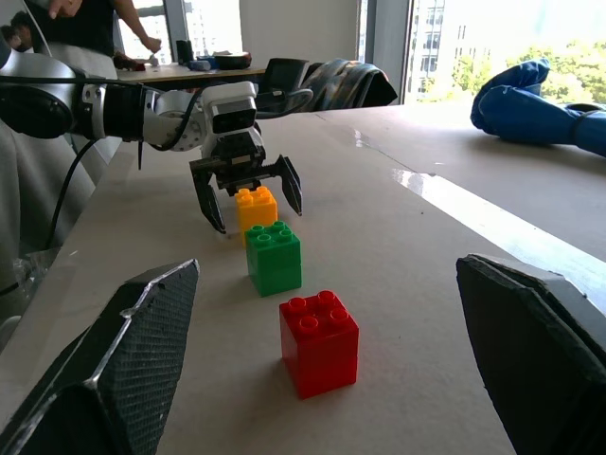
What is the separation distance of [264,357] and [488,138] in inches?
21.55

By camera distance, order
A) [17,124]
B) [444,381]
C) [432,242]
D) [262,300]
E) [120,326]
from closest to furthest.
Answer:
[120,326], [444,381], [262,300], [432,242], [17,124]

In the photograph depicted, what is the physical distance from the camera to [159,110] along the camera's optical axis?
402mm

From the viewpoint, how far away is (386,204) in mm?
378

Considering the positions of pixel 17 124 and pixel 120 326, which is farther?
pixel 17 124

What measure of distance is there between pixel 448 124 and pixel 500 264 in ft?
2.200

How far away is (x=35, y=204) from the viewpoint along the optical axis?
2.682ft

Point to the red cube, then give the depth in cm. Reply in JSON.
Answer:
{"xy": [319, 339], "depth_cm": 17.0}

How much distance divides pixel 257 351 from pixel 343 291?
0.075 m

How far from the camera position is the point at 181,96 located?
411mm

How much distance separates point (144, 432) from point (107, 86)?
415 mm

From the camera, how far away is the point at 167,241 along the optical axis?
0.332 metres

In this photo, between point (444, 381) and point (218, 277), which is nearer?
point (444, 381)

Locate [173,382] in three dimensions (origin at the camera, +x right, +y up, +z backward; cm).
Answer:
(-2.7, -3.4, -8.3)

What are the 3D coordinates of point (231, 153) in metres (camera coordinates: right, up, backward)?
(-0.062, 0.072, -0.353)

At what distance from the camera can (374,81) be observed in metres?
1.043

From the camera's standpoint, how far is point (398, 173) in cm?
45.4

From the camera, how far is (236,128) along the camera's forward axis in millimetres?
350
